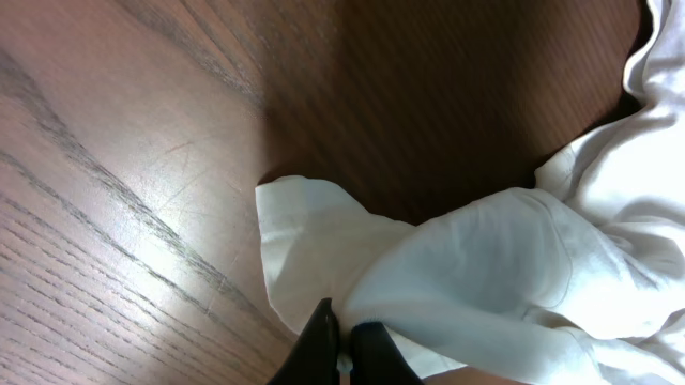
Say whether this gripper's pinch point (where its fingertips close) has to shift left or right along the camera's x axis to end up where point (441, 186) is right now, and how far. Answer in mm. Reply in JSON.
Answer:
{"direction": "right", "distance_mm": 49}

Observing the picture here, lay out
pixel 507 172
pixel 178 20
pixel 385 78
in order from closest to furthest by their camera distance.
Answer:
pixel 178 20, pixel 385 78, pixel 507 172

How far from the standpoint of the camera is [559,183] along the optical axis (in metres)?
0.180

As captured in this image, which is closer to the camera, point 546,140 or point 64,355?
point 64,355

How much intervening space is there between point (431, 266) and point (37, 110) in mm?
159

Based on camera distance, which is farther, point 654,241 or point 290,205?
point 654,241

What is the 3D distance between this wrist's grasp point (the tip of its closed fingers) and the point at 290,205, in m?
0.067

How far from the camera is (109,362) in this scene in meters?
0.159

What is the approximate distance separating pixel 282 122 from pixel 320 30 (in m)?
0.040

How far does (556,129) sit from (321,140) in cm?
12.4

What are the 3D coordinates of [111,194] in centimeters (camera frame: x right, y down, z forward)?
(-9.4, 0.0, 13.9)

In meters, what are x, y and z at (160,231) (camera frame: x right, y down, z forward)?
(-0.079, 0.016, 0.148)

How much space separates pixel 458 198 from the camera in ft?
0.584

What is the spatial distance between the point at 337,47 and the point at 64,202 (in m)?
0.126

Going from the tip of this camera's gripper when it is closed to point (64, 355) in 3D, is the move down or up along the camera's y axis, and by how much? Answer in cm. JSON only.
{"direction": "down", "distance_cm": 3.9}

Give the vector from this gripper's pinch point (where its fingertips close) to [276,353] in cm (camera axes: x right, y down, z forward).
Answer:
(-3.4, 4.9, 8.3)

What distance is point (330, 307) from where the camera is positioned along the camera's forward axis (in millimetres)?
85

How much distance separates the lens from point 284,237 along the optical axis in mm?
153

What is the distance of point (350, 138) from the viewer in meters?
0.156

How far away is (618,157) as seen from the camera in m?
0.174

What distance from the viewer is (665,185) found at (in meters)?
0.186

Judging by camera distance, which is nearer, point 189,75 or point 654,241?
point 189,75

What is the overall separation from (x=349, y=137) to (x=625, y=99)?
154 mm

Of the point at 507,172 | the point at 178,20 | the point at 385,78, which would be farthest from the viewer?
the point at 507,172

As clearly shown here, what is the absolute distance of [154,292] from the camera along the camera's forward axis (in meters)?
0.155

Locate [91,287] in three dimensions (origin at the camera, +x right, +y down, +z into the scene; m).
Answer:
(-0.109, 0.040, 0.147)

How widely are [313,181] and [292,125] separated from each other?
2.6 centimetres
